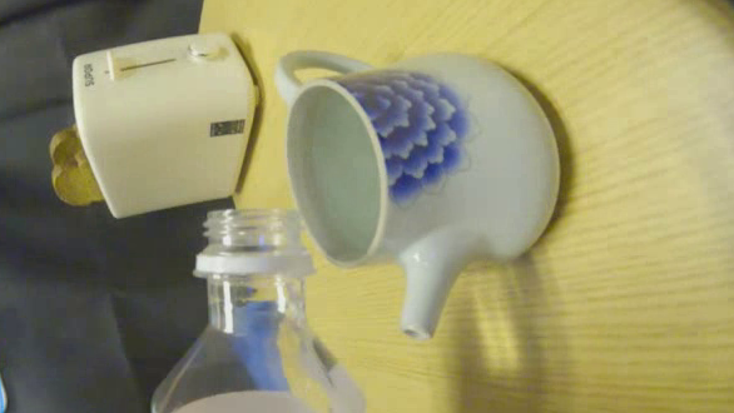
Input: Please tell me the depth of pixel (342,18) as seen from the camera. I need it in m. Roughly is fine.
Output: The camera is 0.21m from pixel (342,18).
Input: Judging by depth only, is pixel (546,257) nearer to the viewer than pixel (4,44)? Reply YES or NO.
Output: YES
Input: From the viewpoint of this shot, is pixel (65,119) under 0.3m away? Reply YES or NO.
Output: NO
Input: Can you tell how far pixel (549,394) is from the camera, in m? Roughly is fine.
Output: Close to 0.14m.
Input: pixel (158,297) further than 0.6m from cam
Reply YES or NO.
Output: NO
